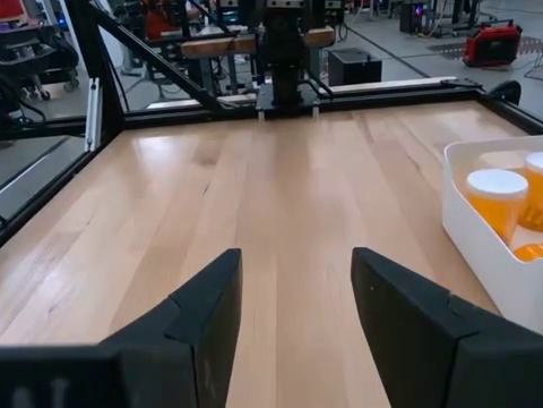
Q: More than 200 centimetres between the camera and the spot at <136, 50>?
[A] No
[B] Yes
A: A
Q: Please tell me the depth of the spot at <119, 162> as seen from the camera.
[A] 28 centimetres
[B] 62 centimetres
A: B
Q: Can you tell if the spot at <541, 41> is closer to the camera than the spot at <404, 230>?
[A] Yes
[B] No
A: B
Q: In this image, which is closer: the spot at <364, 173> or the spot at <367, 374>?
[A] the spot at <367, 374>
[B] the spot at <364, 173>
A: A
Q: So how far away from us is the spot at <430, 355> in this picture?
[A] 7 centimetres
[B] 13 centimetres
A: A
